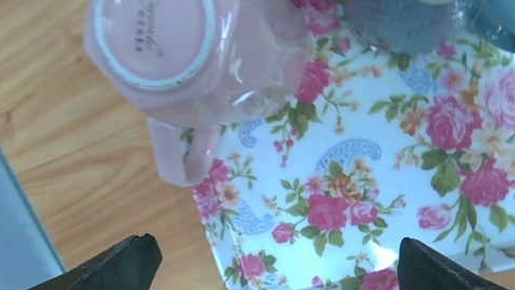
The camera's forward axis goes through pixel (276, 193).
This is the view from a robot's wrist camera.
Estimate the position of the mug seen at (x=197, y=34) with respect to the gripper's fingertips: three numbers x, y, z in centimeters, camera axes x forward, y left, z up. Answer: (1.4, 2.7, 7.4)
